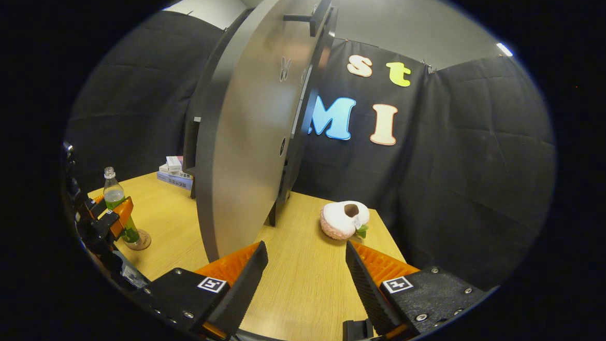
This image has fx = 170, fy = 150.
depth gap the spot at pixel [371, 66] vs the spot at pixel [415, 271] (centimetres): 78.1
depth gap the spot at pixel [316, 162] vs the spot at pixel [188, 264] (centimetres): 64.9
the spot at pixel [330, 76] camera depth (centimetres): 86.5
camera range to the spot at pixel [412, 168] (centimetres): 81.3
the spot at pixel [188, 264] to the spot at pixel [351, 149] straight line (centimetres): 91.4
